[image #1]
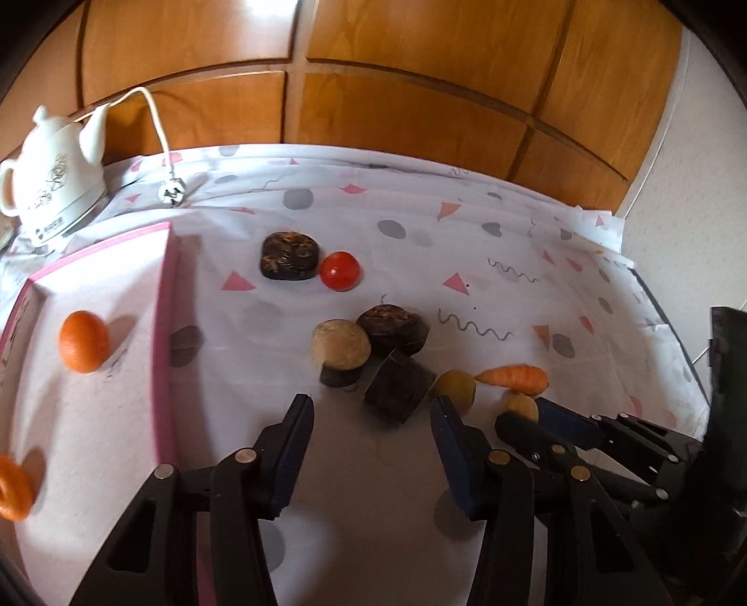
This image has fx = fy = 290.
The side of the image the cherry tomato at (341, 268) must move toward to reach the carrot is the right.
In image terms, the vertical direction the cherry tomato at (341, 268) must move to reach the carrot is down.
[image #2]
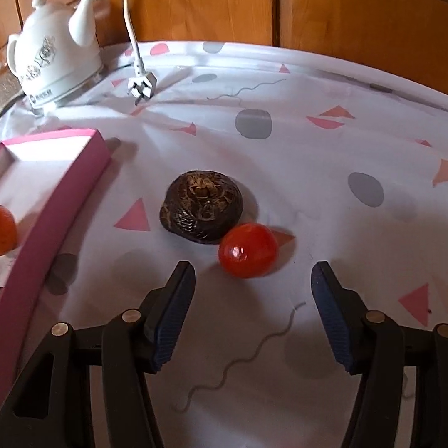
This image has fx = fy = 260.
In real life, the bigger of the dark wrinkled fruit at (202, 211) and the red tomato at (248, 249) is the dark wrinkled fruit.
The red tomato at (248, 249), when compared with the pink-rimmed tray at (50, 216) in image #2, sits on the right.
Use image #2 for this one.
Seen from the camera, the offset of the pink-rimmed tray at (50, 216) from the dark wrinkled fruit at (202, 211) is 10 cm left, 0 cm down and 1 cm back.
